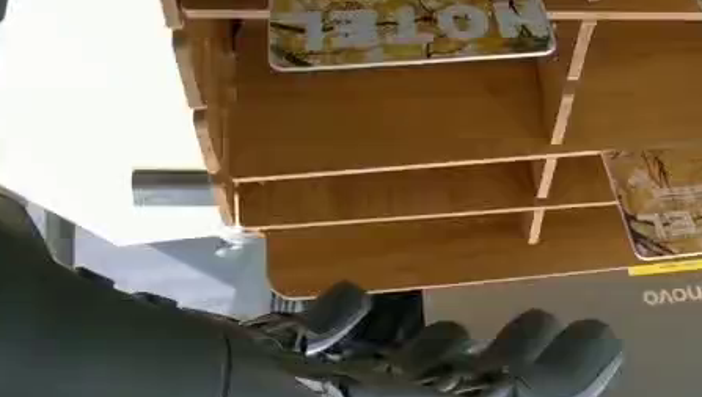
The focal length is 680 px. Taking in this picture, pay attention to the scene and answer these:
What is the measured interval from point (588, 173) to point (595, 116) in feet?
0.10

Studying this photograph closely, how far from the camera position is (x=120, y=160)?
1.603ft

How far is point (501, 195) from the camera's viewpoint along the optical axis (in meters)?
0.23

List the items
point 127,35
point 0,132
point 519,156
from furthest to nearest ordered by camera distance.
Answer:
point 0,132 > point 127,35 > point 519,156

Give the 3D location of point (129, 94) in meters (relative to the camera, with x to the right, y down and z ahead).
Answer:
(-0.116, -0.055, 0.381)

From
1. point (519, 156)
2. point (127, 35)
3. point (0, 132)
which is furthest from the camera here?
point (0, 132)

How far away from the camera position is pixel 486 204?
0.765 feet

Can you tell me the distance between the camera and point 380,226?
26.7cm

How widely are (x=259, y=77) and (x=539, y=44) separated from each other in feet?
0.39

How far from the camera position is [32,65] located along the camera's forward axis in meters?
0.34

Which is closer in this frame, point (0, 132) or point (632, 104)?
point (632, 104)

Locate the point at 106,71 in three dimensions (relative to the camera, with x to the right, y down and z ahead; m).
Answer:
(-0.118, -0.062, 0.351)

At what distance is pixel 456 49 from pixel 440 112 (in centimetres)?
8.8

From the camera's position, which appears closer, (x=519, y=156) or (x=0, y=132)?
(x=519, y=156)

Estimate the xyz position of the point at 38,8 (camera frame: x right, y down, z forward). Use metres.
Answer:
(-0.124, -0.077, 0.291)

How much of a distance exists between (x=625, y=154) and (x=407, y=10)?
0.11 metres

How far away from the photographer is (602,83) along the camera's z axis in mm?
210

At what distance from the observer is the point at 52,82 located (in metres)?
0.36

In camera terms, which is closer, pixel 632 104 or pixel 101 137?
pixel 632 104

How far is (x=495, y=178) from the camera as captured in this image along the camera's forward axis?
236mm

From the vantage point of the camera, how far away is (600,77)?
0.21 meters

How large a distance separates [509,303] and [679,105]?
0.26 metres

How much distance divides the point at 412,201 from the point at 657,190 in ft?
0.27
